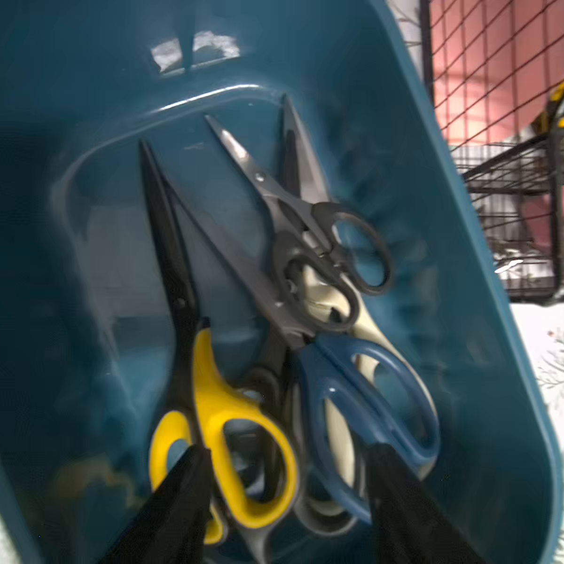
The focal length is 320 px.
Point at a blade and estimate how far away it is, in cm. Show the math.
Position in the image: (165, 228)
Endpoints: (143, 140), (185, 310)
Size in the image = sqrt((185 - 143)^2 + (310 - 140)^2) = 175 px
Actual size ≈ 7.9 cm
Depth = focal length * actual size / size in the image = 320 * 7.9 / 175 = 14.4 cm
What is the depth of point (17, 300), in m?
0.11
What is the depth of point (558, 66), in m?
0.11
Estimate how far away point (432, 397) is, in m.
0.17
